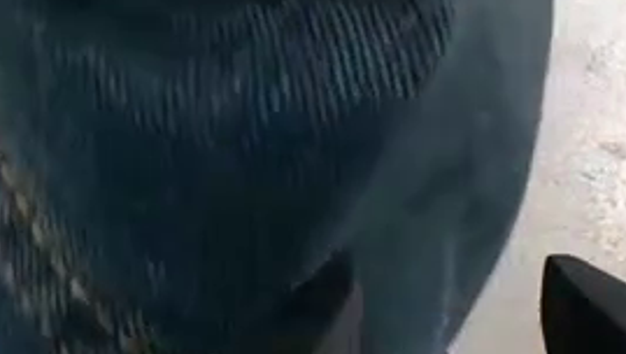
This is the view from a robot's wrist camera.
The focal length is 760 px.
Quick one: how much further out is the spot at pixel (73, 175) than the spot at pixel (599, 327)? A rough figure will do. Write numbers in words. Answer: one inch
Which is at a greater distance from the camera, the spot at pixel (573, 105) or the spot at pixel (233, 126)? Answer: the spot at pixel (573, 105)
Distance, the spot at pixel (573, 105) to the spot at pixel (233, 126)? A rough figure will do. Write numbers in words. Answer: thirty-three inches
